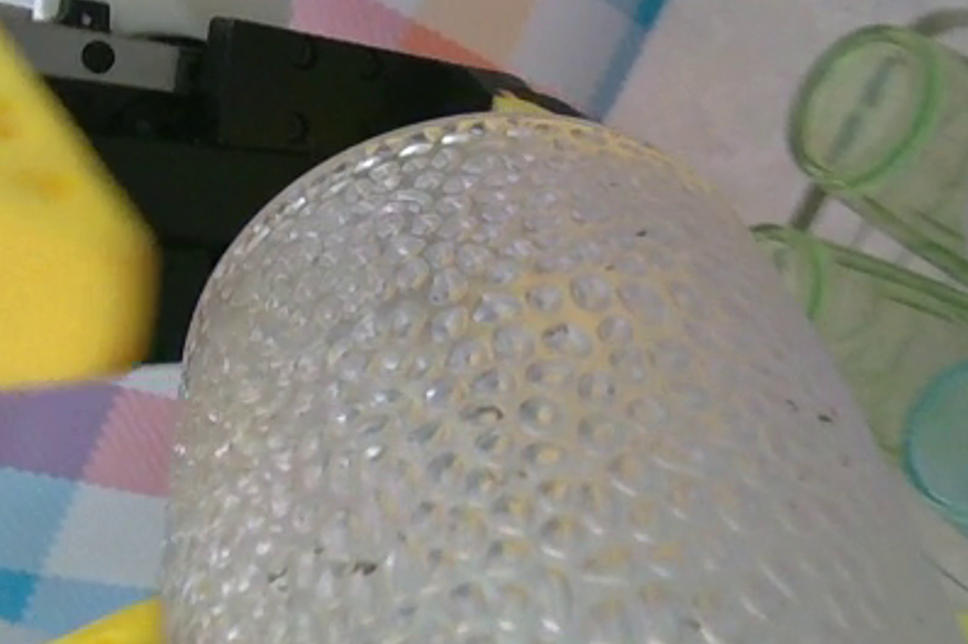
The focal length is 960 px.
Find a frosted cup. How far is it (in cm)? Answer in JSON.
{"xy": [552, 593], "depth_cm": 6.3}
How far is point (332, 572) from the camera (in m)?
0.067
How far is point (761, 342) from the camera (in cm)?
7.9
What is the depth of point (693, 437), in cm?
6.9
